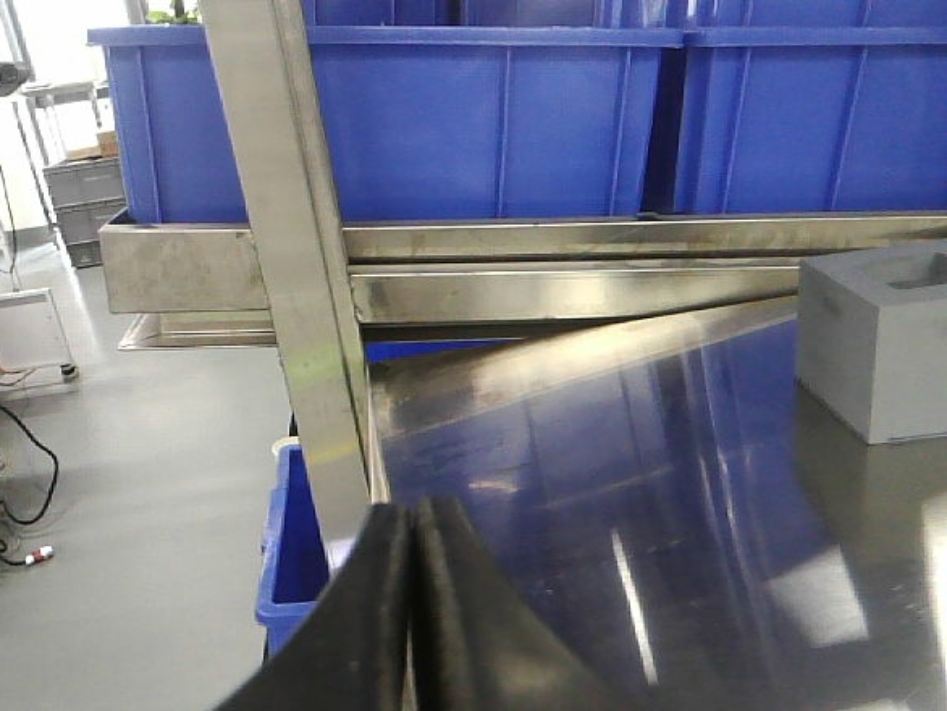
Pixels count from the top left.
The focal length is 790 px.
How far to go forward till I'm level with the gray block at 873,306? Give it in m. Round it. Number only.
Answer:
0.29
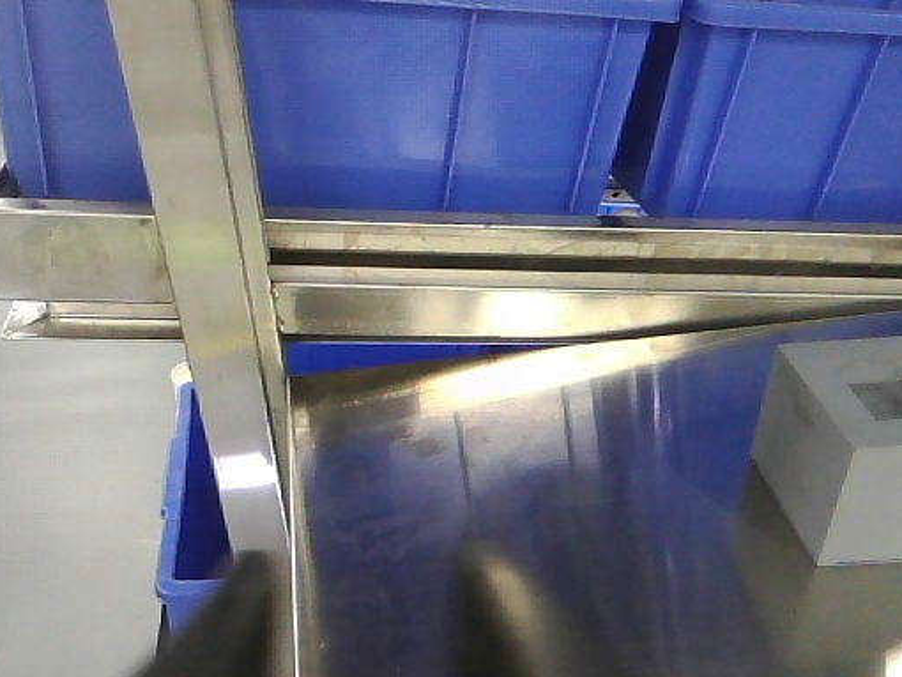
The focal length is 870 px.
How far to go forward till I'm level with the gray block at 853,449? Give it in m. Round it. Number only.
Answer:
0.26
